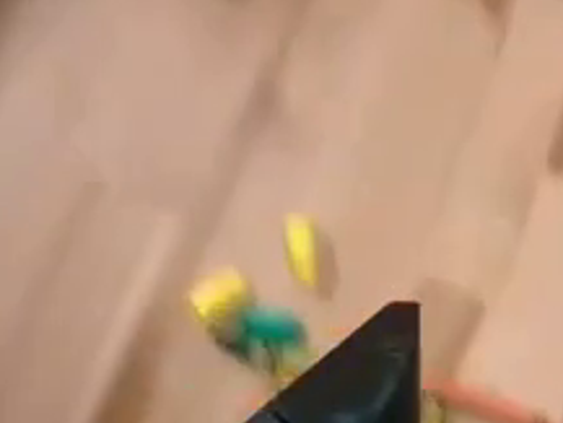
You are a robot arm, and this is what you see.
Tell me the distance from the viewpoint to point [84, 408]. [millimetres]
305 millimetres
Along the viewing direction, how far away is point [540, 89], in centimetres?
37.6 centimetres
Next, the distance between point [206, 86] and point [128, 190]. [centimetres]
5.1 centimetres
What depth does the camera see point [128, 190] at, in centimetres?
32.3 centimetres
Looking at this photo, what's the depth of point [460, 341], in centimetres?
34.1 centimetres
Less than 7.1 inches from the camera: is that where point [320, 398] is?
yes
